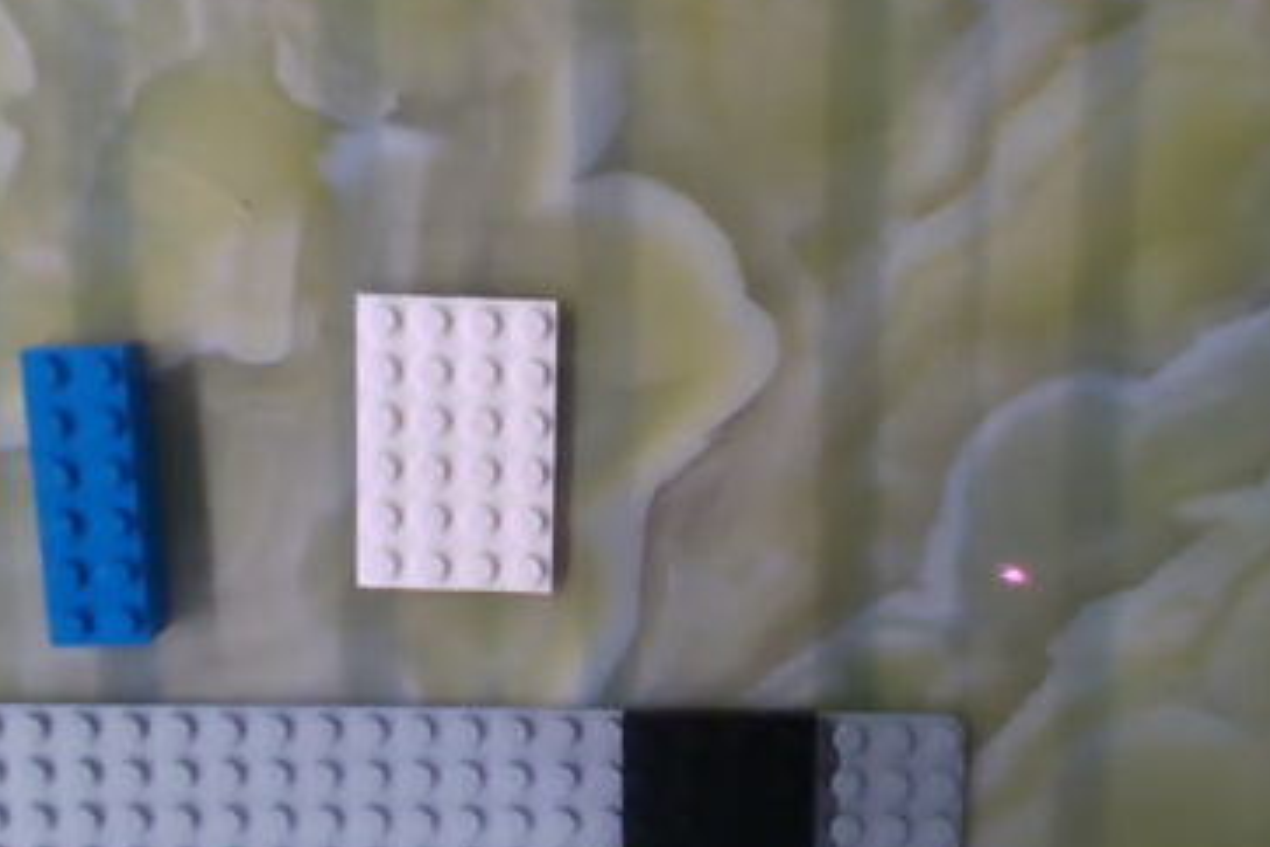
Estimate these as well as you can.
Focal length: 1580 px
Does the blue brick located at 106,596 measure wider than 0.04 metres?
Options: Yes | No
No

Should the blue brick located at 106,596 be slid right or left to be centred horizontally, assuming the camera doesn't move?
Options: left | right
right

